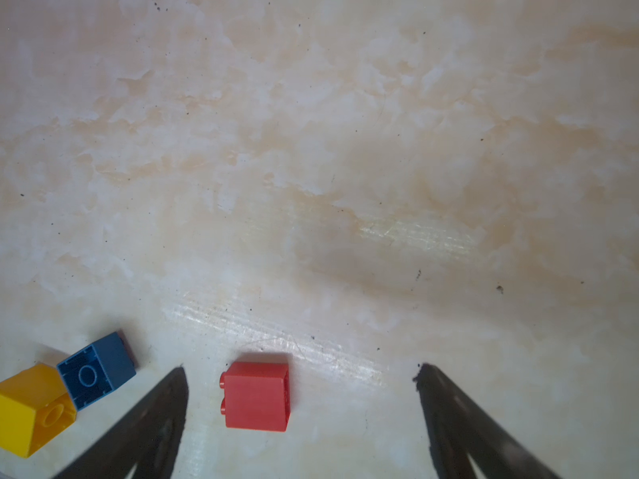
Query: Splitting the picture with one vertical line so the red lego at (255,383) and the yellow brick at (28,410) land on different sides, which side gets the yellow brick at (28,410): left or right?
Result: left
Query: To wedge a folded napkin into the gap between the red lego at (255,383) and the blue brick at (95,371), which side of the red lego at (255,383) should it go against, from the camera's view: right or left?
Result: left
Query: For someone looking through this camera's viewfinder, is the yellow brick at (28,410) on their right or left?
Result: left
